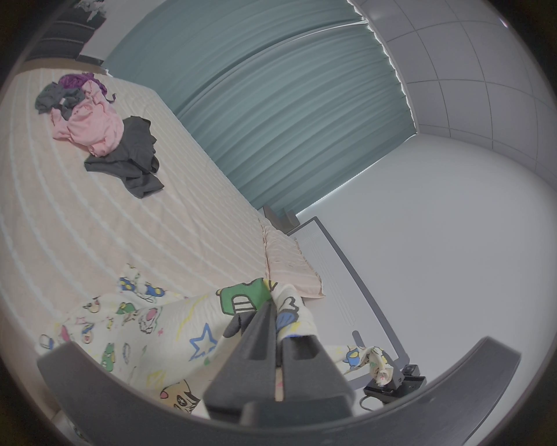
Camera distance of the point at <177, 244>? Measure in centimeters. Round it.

From the lens, the point at <177, 244> is about 42 centimeters away.

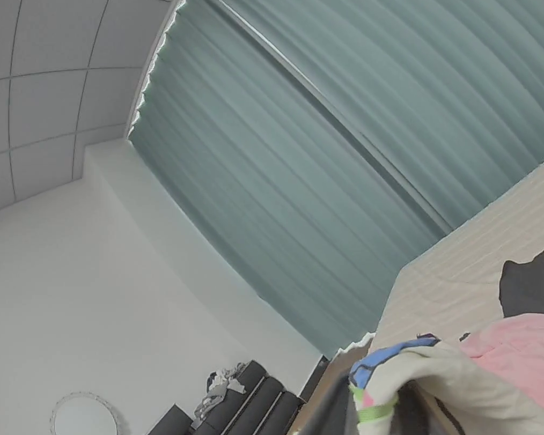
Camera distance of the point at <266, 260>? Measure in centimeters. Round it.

From the lens, the point at <266, 260> is about 226 centimeters away.

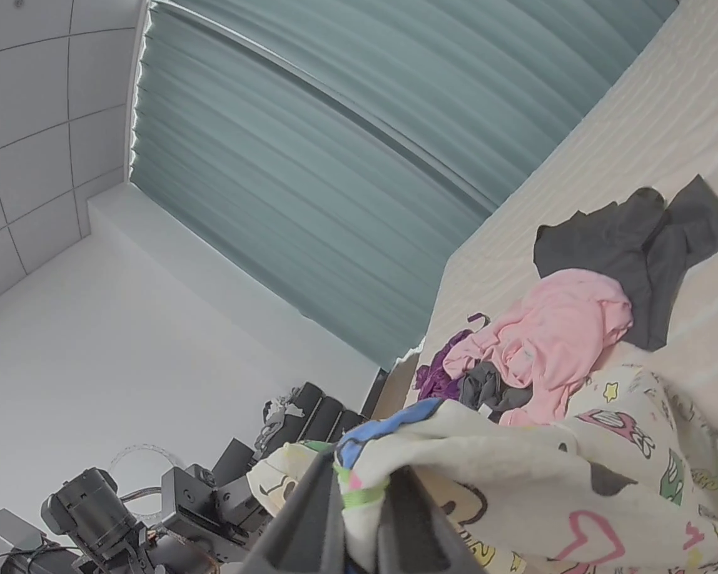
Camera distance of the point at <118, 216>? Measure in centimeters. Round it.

From the lens, the point at <118, 216> is about 224 centimeters away.

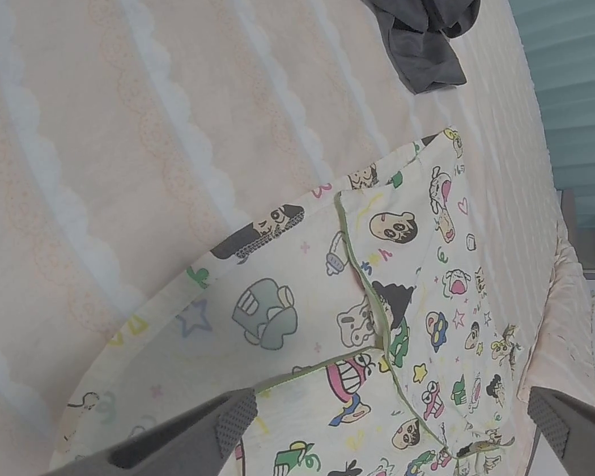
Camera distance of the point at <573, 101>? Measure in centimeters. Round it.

From the lens, the point at <573, 101> is about 86 centimeters away.

